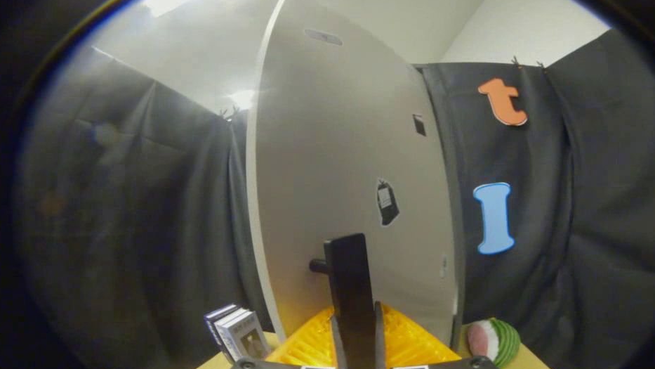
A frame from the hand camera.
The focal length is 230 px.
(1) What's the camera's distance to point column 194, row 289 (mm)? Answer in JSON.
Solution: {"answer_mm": 720}
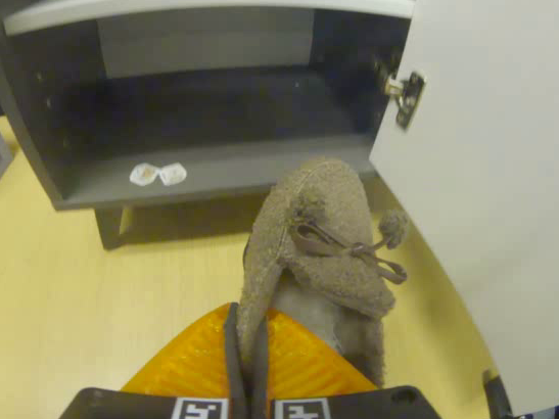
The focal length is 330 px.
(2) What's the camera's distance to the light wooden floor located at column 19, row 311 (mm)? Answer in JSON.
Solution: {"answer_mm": 303}
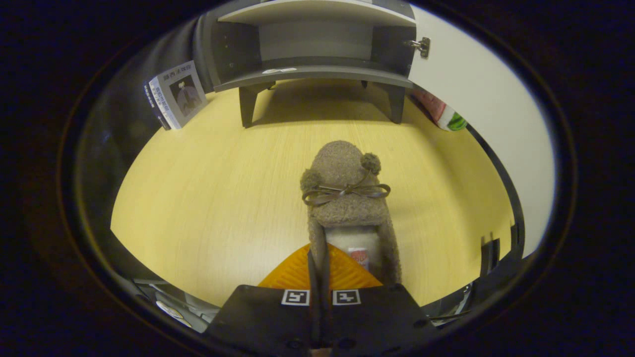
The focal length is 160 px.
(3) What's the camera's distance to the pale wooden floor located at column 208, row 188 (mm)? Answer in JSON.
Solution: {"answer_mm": 222}
